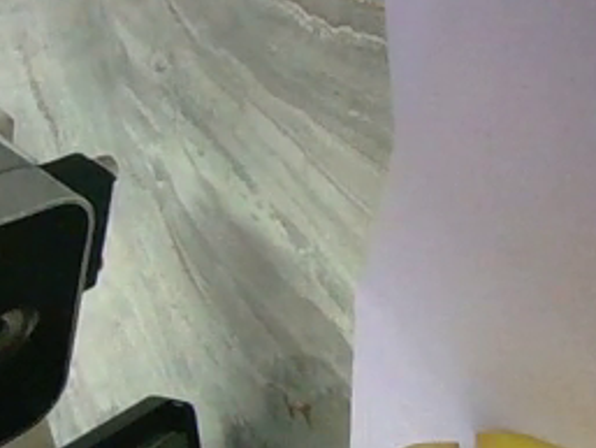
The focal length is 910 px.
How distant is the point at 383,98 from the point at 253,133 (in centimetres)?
4.7

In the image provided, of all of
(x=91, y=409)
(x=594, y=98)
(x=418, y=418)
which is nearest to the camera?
(x=594, y=98)

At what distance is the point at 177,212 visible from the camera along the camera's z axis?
0.696 ft

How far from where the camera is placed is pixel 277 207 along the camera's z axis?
0.156 metres

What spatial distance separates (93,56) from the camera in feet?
0.852

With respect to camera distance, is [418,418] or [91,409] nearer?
[418,418]

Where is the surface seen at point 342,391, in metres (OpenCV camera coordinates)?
(0.007, 0.026, 0.145)

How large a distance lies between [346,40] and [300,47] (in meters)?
0.016

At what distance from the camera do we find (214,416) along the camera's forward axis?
0.700ft

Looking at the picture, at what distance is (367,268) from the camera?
0.116 meters

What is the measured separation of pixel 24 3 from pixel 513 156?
29.5cm

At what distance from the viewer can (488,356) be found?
0.308 feet

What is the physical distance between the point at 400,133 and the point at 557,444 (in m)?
0.039

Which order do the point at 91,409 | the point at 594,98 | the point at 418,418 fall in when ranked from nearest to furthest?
the point at 594,98 → the point at 418,418 → the point at 91,409

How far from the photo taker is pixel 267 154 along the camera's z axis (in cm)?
15.6

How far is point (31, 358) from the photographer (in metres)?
0.140

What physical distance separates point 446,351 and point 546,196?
0.085 ft

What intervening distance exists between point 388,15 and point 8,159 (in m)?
0.059

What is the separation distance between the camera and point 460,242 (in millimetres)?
95

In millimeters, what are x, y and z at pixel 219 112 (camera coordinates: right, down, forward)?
(-14, -21, 174)

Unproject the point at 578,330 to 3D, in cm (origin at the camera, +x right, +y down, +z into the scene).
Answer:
(2.5, 1.0, 8.1)

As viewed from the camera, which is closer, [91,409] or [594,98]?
[594,98]
